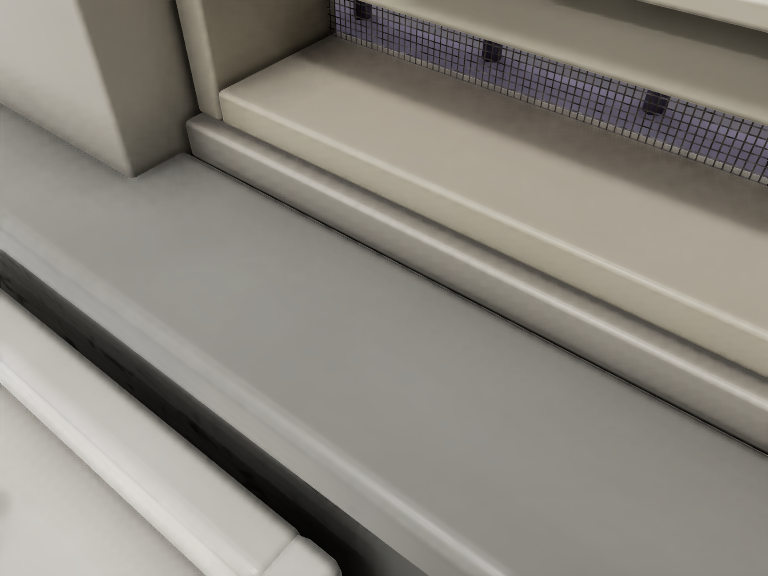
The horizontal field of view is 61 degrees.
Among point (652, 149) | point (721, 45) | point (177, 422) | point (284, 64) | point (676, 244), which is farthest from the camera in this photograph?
point (177, 422)

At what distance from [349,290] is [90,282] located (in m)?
0.121

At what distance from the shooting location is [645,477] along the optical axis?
0.750ft

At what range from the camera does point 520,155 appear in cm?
30.4

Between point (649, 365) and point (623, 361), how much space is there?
0.010 meters

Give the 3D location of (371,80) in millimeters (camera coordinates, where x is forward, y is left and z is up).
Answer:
(357, 7, 114)

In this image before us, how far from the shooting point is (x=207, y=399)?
0.278 metres

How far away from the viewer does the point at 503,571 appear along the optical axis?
0.675 ft

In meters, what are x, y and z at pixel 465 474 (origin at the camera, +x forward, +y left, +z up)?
(0.229, -0.029, -0.066)

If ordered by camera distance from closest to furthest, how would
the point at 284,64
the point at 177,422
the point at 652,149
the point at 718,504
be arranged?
1. the point at 718,504
2. the point at 652,149
3. the point at 284,64
4. the point at 177,422

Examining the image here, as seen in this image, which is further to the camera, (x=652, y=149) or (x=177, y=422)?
(x=177, y=422)

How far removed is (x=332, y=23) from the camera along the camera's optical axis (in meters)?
0.398

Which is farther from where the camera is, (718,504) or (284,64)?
(284,64)

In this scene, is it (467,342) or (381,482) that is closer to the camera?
(381,482)

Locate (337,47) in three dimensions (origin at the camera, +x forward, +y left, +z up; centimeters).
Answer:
(38.6, 2.8, 14.3)

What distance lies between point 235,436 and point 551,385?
25.1 centimetres

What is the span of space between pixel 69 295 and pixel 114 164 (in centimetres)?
8.1

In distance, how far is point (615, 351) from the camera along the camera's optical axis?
259 mm

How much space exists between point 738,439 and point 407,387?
0.127 m

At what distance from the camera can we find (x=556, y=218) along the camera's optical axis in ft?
0.886

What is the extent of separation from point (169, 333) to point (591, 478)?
178mm

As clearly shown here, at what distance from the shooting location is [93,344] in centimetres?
53.7

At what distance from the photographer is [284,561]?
1.159 ft
